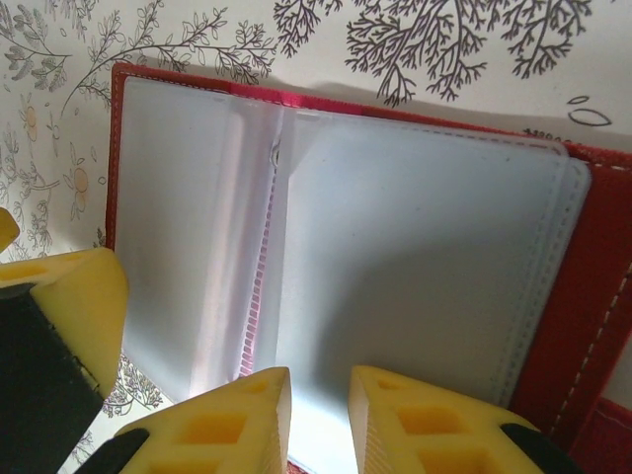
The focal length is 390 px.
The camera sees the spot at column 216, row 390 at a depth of 7.7 cm.
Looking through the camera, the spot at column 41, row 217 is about 20.4 cm away.
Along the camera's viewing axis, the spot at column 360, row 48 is 8.7 cm out.
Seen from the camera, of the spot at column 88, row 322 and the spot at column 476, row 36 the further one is the spot at column 88, row 322.
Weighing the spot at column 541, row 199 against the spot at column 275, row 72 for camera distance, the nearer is the spot at column 541, row 199.
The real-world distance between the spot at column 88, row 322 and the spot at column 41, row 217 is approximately 14.7 cm.
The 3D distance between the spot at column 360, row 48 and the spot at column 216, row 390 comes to 8.0 cm.
